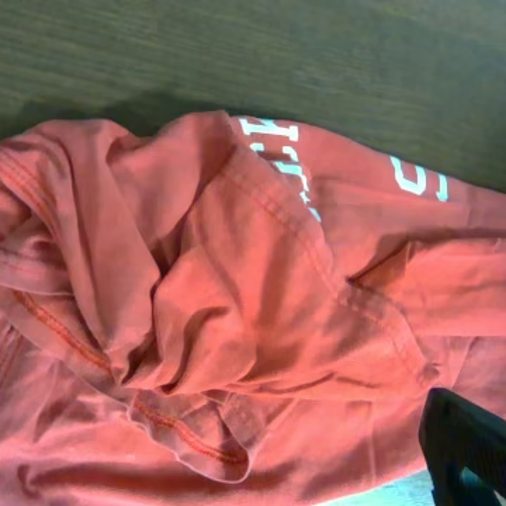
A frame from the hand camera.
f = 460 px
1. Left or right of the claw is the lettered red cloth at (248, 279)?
right
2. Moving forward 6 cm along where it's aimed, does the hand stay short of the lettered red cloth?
yes
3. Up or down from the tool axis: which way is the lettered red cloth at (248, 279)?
down
